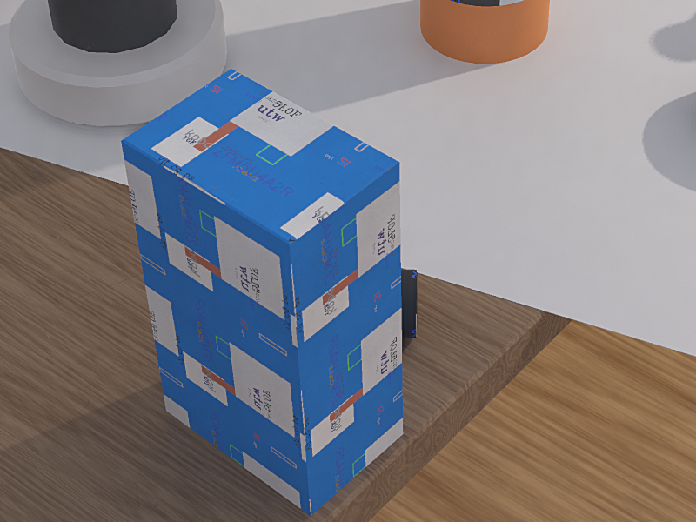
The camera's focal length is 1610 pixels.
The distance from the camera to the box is 61.5 cm.
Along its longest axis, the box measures 19.0 cm.
